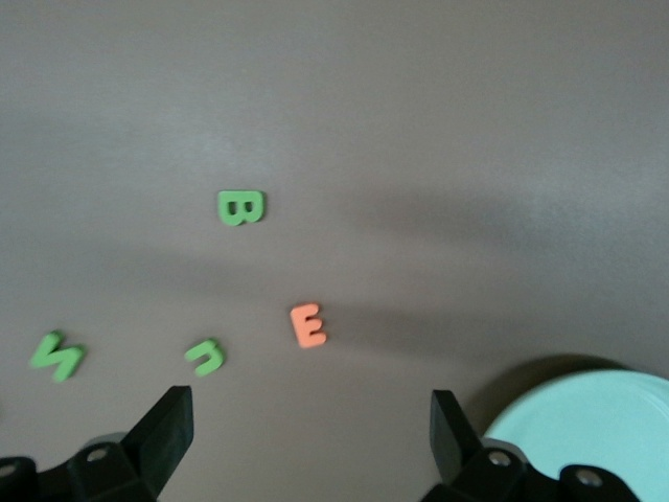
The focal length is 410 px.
Among the small orange foam letter at (307, 326) and the small green foam letter at (240, 206), the end effector's fingertips are closer to the small orange foam letter.
